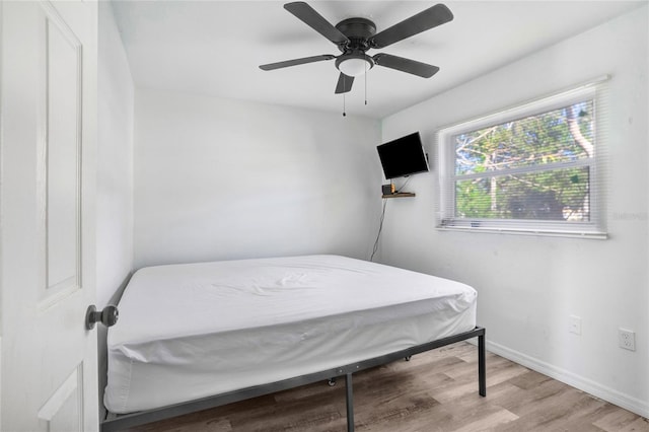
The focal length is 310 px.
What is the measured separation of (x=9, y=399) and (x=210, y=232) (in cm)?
303

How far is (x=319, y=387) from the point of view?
2.12m

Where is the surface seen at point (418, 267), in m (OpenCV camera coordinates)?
(1.07, 0.58, 3.54)

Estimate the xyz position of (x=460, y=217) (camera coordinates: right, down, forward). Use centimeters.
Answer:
(140, 2, 317)

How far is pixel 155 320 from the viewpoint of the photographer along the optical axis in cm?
140

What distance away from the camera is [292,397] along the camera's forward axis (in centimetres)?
201

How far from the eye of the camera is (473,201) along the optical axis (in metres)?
3.04

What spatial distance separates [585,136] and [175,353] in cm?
286

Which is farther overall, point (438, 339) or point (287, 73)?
point (287, 73)

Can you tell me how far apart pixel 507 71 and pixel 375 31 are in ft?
4.38

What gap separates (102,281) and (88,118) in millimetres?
1208

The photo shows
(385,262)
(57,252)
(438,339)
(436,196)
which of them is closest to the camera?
(57,252)

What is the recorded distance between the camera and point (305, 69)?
2.72 metres

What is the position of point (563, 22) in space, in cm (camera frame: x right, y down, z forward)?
(157, -127, 204)

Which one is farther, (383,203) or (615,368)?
(383,203)

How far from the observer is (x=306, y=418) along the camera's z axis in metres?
1.78

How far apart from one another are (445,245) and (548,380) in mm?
1353

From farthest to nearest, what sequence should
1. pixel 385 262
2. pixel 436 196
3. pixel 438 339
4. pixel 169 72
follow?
pixel 385 262 > pixel 436 196 > pixel 169 72 > pixel 438 339

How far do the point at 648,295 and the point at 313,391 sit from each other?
83.5 inches

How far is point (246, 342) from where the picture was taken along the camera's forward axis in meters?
1.38

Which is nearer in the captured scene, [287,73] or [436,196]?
[287,73]

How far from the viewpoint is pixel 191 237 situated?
3273 mm

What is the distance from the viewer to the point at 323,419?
1771 millimetres
